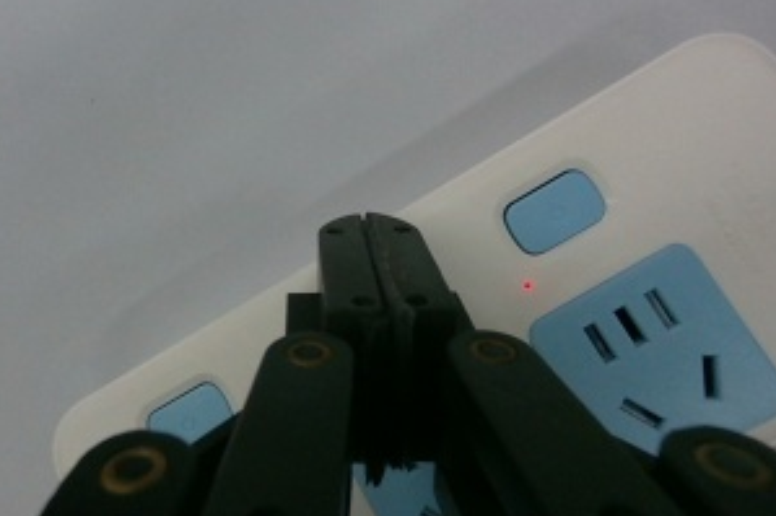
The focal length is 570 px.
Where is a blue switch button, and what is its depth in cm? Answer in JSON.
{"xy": [554, 213], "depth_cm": 10.8}
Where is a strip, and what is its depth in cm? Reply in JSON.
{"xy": [676, 146], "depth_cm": 10.6}
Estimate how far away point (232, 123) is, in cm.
15.0
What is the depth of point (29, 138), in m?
0.158
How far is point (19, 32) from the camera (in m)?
0.162
